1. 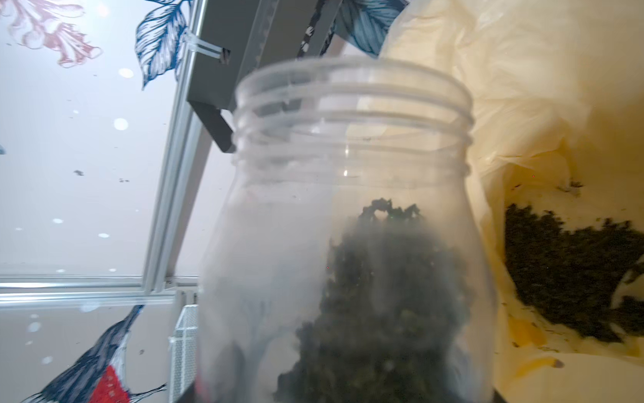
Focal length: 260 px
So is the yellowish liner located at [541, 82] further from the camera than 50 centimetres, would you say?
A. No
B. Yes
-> A
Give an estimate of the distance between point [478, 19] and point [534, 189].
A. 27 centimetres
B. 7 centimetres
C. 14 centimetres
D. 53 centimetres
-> A
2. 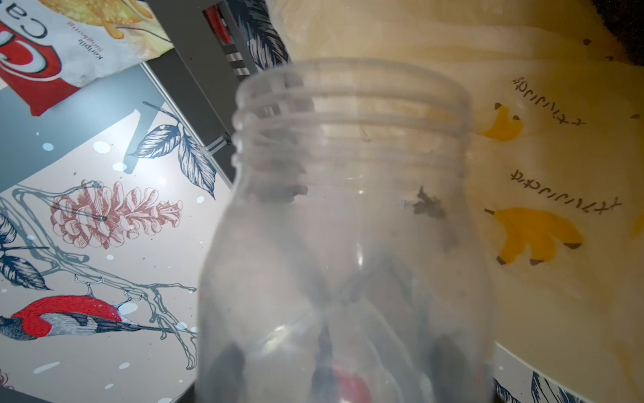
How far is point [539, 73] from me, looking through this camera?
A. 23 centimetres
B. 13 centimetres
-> A
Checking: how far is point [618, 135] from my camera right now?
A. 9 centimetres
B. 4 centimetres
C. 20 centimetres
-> C
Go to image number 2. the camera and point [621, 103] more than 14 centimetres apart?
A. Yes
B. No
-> A
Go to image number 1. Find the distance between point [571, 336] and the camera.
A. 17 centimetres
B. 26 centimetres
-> B
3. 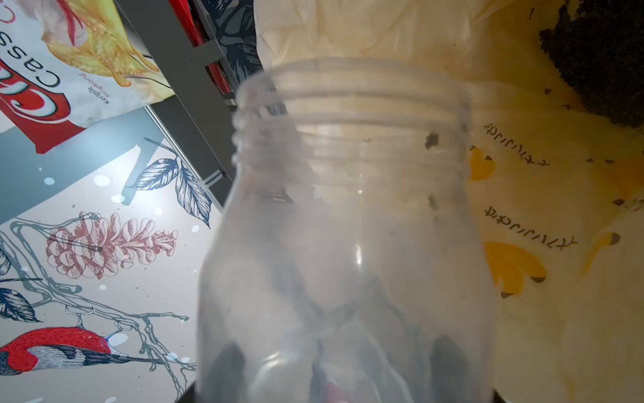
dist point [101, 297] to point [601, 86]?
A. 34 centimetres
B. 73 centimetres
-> B
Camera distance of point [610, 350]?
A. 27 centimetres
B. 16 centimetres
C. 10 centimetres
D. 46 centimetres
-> C
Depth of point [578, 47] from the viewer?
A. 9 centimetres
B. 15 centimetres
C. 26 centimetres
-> C
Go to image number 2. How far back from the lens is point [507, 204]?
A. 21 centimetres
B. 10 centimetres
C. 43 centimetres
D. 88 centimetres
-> A
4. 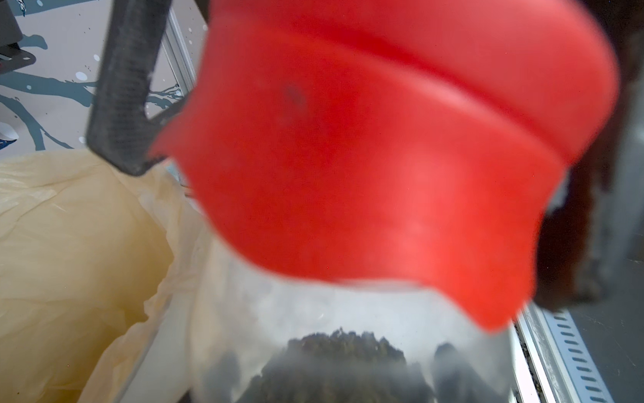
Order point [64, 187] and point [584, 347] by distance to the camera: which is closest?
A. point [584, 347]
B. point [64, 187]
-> B
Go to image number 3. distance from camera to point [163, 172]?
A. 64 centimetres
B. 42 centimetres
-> B
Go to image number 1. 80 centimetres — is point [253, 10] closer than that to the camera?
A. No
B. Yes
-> B
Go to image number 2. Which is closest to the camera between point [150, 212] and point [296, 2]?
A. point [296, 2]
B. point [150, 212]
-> A
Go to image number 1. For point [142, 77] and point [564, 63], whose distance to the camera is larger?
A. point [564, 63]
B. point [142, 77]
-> B
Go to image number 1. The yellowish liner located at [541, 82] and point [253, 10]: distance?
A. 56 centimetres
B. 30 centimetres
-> B
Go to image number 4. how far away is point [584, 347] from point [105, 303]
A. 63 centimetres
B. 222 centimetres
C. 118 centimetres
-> A
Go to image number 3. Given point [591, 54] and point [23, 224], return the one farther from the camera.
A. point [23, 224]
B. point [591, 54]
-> A
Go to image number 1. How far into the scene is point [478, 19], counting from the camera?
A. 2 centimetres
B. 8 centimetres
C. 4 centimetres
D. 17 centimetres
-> D
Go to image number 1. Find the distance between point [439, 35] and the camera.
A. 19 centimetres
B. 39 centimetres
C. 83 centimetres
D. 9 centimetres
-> A
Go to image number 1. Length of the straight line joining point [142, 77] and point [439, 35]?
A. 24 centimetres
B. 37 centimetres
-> B
